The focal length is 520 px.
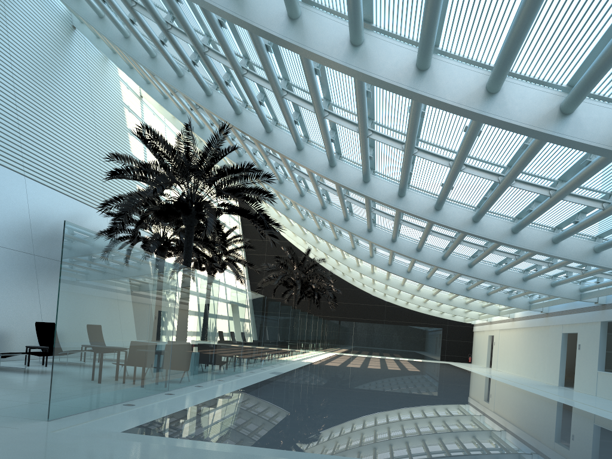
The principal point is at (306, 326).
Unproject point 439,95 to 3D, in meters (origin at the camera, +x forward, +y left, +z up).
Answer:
(6.82, -1.75, 3.03)

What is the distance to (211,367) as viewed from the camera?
44.0ft

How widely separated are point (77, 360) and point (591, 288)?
52.5 ft

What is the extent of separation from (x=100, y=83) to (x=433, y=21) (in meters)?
21.0

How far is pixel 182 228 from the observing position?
19.8 m

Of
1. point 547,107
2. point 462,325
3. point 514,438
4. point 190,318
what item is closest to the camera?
point 547,107

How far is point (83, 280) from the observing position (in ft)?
24.2

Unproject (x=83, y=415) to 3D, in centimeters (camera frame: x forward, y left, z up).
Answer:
(740, 316, -127)

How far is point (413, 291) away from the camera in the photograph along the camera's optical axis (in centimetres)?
3080

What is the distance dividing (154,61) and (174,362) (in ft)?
27.9

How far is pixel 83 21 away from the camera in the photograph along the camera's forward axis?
19691mm

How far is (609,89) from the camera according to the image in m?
6.45

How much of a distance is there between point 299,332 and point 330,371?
7.27 meters

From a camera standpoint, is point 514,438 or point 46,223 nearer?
point 514,438

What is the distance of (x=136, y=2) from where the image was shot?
10.9 meters

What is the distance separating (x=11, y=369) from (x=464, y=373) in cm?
2116

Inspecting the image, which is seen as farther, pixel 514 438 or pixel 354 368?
pixel 354 368

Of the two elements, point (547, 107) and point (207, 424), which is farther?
point (207, 424)

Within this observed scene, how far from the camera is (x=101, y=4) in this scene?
12.7m

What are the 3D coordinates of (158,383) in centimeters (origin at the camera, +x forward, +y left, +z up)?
(1021, 289, -113)

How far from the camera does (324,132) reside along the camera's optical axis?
1103 cm

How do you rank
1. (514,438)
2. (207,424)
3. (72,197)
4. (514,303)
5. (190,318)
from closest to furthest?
(207,424) → (514,438) → (190,318) → (72,197) → (514,303)

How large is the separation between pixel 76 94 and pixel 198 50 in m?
12.5
